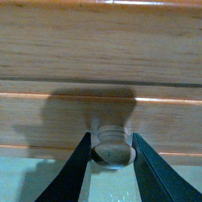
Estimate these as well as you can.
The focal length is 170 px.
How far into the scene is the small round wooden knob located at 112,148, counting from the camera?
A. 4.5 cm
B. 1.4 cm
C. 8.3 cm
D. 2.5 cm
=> C. 8.3 cm
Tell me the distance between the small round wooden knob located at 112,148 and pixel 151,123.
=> 2.6 cm
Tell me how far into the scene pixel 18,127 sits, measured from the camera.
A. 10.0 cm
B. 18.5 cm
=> A. 10.0 cm
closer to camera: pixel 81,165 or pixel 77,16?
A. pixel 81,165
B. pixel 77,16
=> B. pixel 77,16
